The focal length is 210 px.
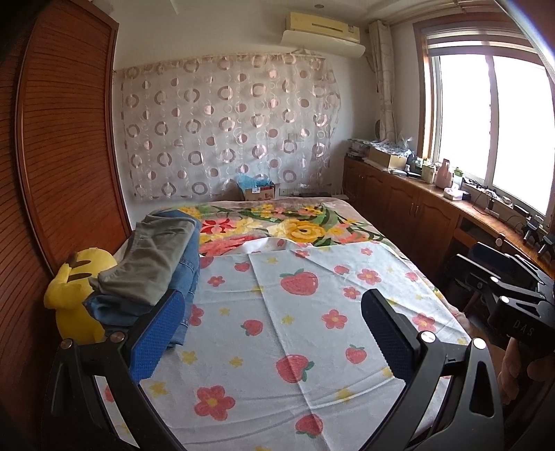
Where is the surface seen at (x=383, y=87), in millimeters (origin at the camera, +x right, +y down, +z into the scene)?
(1115, -1476, 1565)

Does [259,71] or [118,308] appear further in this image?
[259,71]

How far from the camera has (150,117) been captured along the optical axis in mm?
1562

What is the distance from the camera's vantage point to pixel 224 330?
0.315 metres

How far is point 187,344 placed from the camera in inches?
11.13

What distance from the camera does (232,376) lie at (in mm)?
243

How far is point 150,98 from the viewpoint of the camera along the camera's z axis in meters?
1.474

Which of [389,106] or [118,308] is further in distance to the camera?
[389,106]

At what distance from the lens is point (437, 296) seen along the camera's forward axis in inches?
14.07

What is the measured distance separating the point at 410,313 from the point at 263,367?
0.291 meters

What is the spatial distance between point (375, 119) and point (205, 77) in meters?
1.872

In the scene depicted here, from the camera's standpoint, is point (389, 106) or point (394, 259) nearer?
point (394, 259)

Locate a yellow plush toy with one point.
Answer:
(74, 295)

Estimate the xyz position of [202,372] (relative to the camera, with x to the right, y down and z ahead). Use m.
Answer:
(-0.097, 0.191, 0.244)

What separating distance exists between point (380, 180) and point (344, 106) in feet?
3.026

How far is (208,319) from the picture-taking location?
0.333 m

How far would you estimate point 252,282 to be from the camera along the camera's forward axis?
42.0 cm

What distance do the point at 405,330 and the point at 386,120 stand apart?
2307 mm
